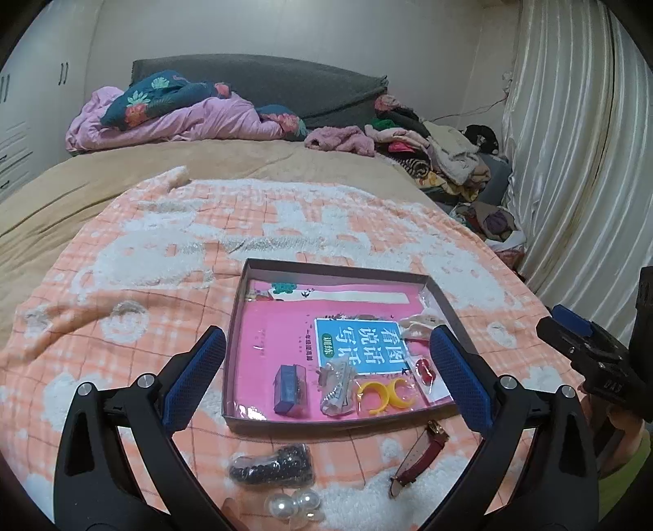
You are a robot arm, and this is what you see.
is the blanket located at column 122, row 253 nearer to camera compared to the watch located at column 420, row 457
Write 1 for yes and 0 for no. 0
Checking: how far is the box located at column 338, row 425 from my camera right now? 0.190 m
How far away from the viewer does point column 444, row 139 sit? 1.574 m
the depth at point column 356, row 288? 0.390 m
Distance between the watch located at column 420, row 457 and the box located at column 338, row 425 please 0.092 m
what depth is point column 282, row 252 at 0.436 m
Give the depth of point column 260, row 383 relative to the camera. 0.235 m
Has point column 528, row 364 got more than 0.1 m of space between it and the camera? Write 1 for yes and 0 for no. 1
